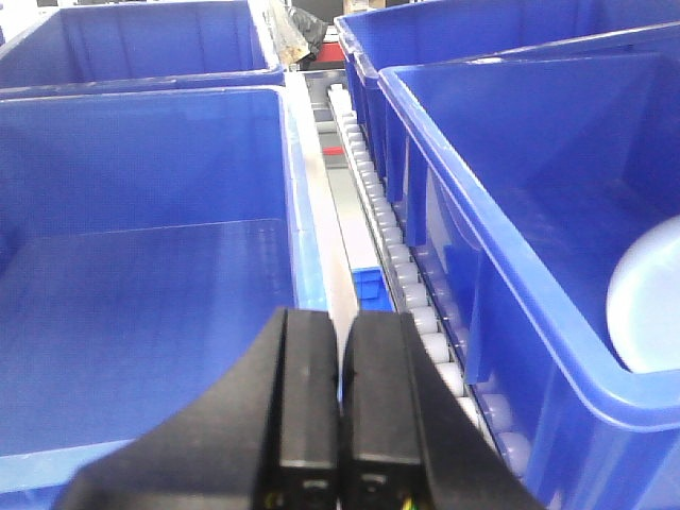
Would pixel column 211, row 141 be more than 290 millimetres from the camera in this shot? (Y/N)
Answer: Y
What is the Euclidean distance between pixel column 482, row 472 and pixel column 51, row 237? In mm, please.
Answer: About 625 millimetres
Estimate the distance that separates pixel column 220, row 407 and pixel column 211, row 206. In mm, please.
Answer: About 536 millimetres
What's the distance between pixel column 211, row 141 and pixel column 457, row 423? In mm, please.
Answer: About 515 millimetres
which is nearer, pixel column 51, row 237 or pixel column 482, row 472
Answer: Pixel column 482, row 472
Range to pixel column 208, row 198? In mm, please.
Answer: About 596 millimetres
